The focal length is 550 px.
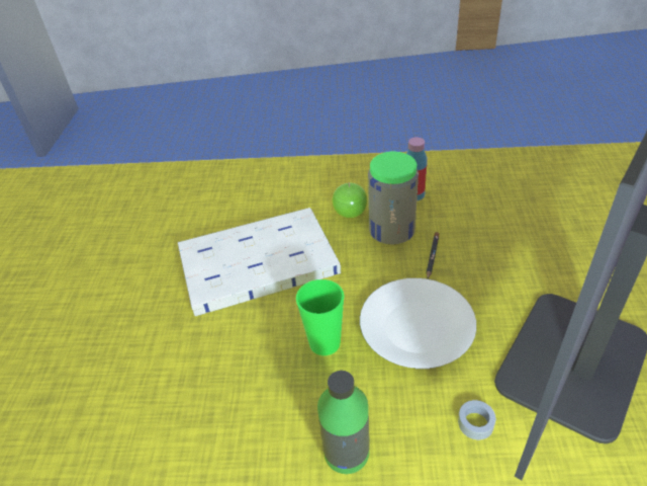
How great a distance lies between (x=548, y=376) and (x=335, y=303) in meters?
0.323

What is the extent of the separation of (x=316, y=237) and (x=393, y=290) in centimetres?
18.3

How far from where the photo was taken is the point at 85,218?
113.6cm

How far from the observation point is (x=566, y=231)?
100.9 centimetres

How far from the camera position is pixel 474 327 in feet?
2.741

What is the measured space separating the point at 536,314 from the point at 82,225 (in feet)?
2.853

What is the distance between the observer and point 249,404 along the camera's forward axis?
2.591 ft

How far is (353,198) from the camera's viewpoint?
103.6cm

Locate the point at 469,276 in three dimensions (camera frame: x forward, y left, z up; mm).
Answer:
(942, -251, -58)

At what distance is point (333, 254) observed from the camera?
97.0 centimetres

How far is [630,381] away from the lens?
76.0cm

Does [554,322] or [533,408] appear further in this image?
[554,322]

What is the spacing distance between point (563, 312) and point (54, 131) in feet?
8.243

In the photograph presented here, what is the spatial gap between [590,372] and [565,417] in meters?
0.077

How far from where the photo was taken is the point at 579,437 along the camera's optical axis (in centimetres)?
71.6

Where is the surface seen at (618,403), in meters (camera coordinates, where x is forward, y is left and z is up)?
(0.737, -0.400, -0.218)

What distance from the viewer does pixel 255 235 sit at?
102.3cm

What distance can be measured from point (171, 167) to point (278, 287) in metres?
0.476

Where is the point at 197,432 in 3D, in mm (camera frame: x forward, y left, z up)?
(763, 172, -260)
